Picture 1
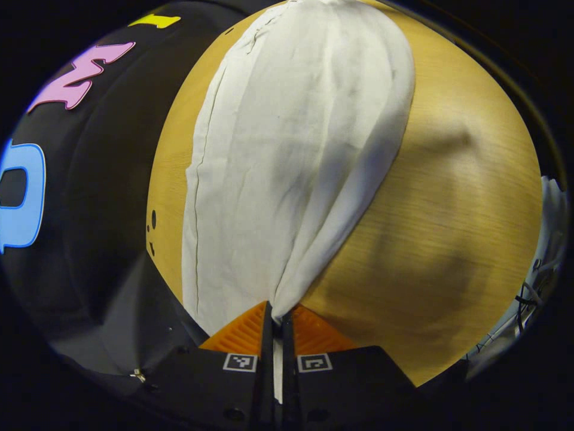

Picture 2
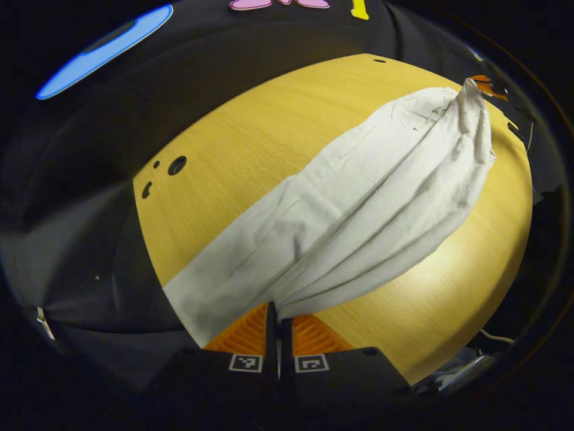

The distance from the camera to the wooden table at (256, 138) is 0.326 m.
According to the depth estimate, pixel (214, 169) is 0.312 m from the camera.
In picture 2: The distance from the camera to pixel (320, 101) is 0.347 m.
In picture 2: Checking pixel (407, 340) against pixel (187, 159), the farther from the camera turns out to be pixel (187, 159).
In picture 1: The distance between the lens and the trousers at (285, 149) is 0.137 m.
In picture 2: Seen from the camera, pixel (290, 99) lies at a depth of 0.374 m.
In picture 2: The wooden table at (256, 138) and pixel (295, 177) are 0.142 m apart.
